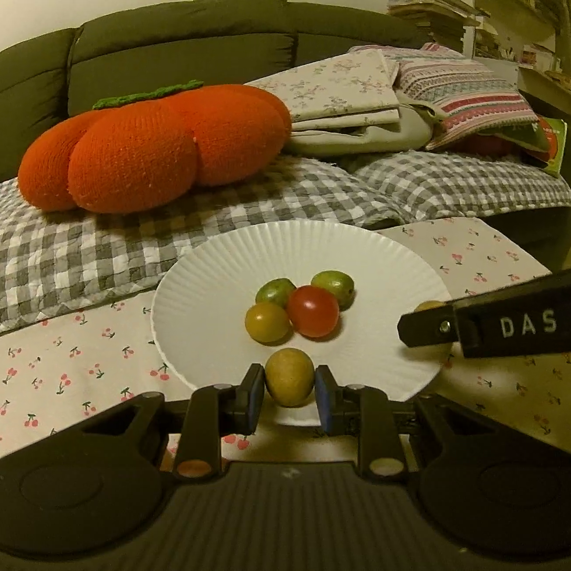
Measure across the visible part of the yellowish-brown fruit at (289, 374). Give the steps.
Actual size: about 2.8 cm
Opposite edges: (289, 347), (289, 407)
Size in pixels = 407 - 347 = 60 px
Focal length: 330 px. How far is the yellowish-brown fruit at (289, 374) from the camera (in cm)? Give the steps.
Distance = focal length * actual size / size in pixels = 330 * 2.8 / 60 = 15.4 cm
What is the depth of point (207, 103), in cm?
28.6
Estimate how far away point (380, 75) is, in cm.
47.1
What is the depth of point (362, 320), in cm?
24.9
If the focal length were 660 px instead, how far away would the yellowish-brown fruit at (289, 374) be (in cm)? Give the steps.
Distance = focal length * actual size / size in pixels = 660 * 2.8 / 60 = 30.8 cm
